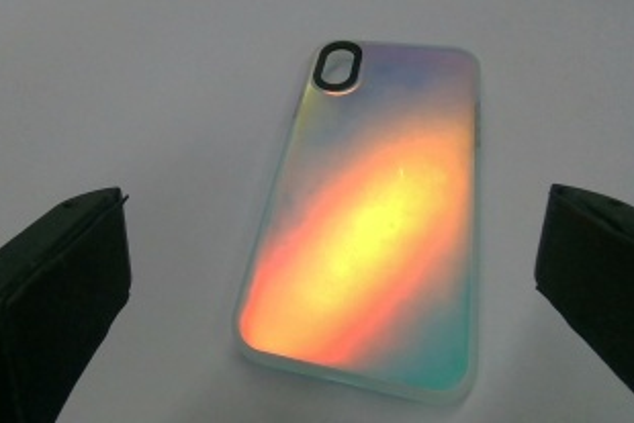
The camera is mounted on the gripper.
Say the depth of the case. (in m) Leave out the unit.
0.163
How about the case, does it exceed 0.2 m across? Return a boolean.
False
